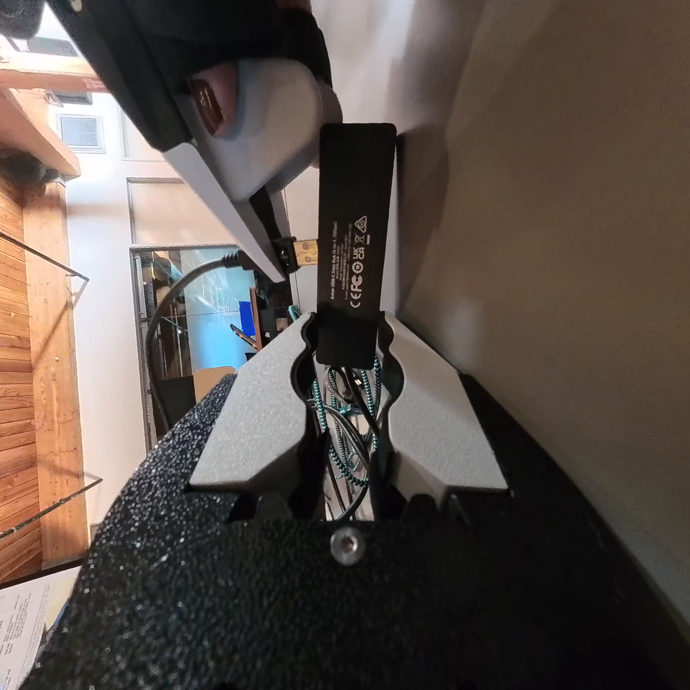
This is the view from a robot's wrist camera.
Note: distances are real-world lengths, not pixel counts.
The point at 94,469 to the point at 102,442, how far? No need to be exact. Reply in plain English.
Roughly 31cm in a straight line.

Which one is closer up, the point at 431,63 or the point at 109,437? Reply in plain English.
It looks like the point at 431,63 is nearer.

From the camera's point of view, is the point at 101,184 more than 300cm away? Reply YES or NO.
YES

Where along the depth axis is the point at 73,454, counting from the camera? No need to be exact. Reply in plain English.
Somewhere near 327cm.

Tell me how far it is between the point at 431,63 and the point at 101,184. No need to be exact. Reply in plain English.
About 521cm.

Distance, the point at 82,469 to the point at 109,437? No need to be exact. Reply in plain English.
roughly 39cm

